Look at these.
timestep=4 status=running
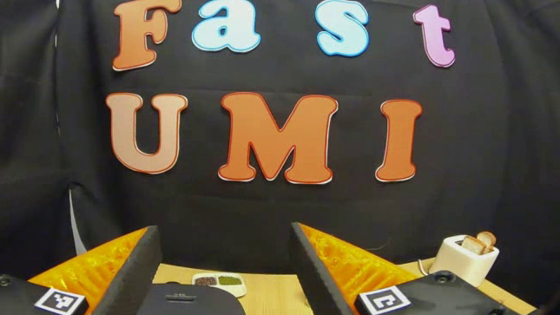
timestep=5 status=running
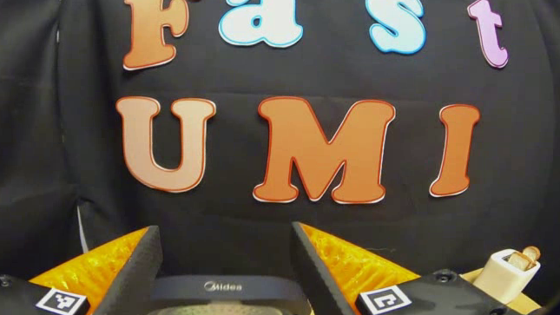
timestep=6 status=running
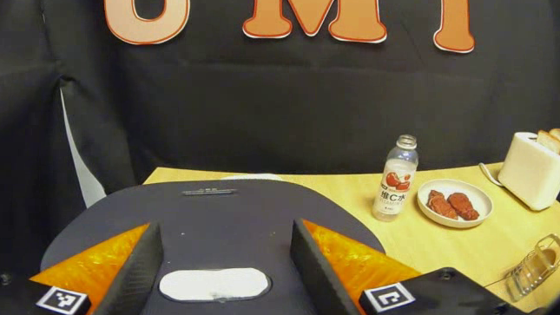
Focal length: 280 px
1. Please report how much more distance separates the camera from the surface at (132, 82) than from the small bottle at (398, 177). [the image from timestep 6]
193 millimetres
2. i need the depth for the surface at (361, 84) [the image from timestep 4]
862 millimetres
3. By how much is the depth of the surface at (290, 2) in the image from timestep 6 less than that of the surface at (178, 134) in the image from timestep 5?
181 millimetres
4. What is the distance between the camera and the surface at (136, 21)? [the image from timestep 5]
682 millimetres
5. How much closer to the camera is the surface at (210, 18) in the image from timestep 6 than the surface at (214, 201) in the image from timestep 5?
186 millimetres
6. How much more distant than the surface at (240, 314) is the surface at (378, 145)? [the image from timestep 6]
635 millimetres
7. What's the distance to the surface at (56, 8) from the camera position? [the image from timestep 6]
535 millimetres
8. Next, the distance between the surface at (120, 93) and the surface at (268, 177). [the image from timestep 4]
625 millimetres
